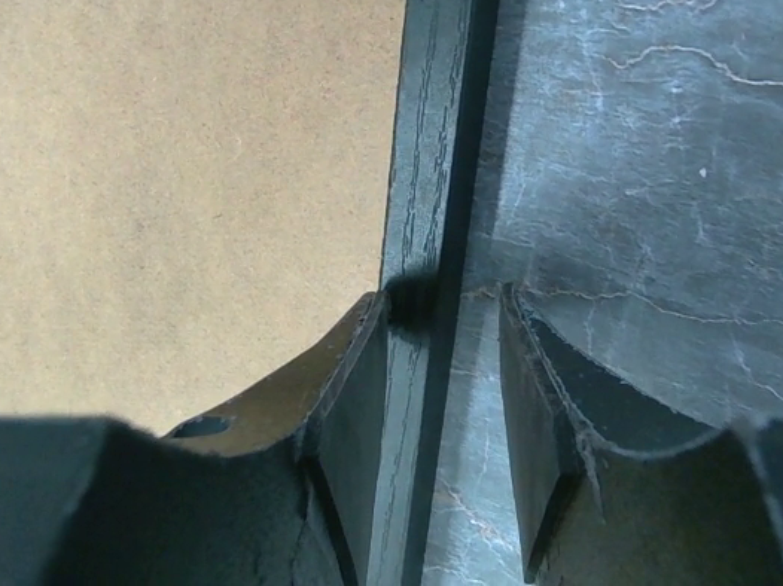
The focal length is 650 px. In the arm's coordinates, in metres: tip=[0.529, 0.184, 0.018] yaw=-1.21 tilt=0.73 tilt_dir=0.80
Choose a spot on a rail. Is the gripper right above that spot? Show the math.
Rail: at (433, 125)
Spot straight below the gripper: (450, 297)
Offset right in the picture ≈ -0.002 m
Offset up in the picture ≈ 0.041 m
Picture right, in the arm's axes = (cos(yaw), sin(yaw)) = (cos(-1.21), sin(-1.21)) = (0.353, -0.936)
Picture up, in the arm's axes = (-sin(yaw), cos(yaw)) = (0.936, 0.353)
Move = offset right × picture right + offset up × picture up = -0.002 × (0.353, -0.936) + 0.041 × (0.936, 0.353) = (0.038, 0.016) m
Goal = tip + move = (0.529, 0.184) + (0.038, 0.016) = (0.567, 0.200) m
Length of the move = √(0.038² + 0.016²) = 0.041 m
Lined up (within 0.02 m)? 0.041 ≥ 0.02, so no
